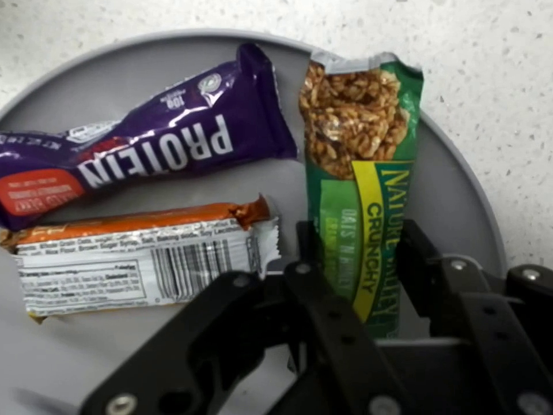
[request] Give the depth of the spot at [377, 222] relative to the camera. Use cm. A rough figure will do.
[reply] Depth: 15 cm.
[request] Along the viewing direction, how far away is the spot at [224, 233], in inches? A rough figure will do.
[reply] It's roughly 7 in from the lens.
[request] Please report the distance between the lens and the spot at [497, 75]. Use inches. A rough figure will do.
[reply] Around 7 in.
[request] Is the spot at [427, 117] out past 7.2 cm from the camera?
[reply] yes
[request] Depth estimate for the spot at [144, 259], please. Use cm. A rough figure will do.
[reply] 17 cm, roughly.
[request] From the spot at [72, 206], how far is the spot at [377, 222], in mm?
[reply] Close to 137 mm.
